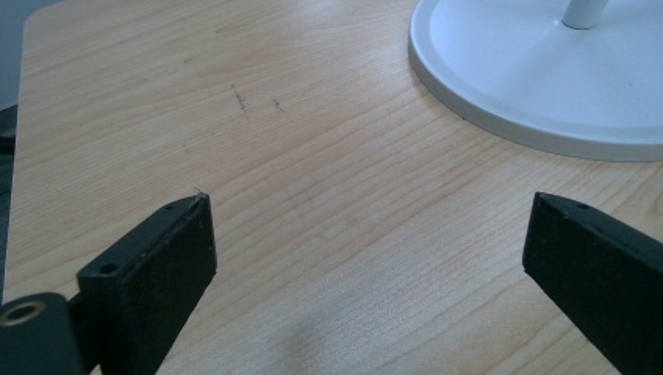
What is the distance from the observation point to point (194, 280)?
86 mm

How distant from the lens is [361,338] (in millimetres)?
135

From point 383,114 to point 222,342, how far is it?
0.147 meters

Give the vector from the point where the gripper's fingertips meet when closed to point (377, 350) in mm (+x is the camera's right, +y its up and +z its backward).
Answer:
(8, -56, -18)

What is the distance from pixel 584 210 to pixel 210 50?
271 mm

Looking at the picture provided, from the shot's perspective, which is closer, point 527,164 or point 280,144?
point 527,164

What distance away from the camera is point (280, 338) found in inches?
5.48

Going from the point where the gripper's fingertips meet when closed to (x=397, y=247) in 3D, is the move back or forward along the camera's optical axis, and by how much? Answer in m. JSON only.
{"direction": "forward", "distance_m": 0.041}

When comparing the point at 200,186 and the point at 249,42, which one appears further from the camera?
the point at 249,42

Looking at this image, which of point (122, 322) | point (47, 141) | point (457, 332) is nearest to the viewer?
point (122, 322)

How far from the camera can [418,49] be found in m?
0.218

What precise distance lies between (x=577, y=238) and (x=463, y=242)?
0.079 metres

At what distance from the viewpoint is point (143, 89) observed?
0.823ft

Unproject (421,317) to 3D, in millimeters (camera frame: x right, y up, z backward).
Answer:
(36, -53, -137)

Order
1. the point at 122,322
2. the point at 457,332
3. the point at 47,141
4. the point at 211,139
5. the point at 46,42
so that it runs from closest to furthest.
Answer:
the point at 122,322
the point at 457,332
the point at 211,139
the point at 47,141
the point at 46,42

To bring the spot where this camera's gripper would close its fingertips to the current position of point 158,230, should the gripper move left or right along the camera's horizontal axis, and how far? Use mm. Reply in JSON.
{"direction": "left", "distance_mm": 48}

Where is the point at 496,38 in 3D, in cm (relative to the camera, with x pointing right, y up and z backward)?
(10.5, 9.6, -21.5)

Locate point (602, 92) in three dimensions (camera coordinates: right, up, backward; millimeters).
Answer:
(143, 50, -178)

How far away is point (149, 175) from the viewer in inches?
7.92

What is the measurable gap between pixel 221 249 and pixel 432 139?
12.6 centimetres

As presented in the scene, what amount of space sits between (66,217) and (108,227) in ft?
0.100

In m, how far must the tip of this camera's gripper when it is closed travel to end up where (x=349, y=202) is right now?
0.059

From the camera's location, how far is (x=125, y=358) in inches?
2.48

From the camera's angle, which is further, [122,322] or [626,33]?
[626,33]

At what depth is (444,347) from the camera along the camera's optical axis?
12.9 centimetres

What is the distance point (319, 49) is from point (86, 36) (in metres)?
0.228

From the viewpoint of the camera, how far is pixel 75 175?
20.9cm
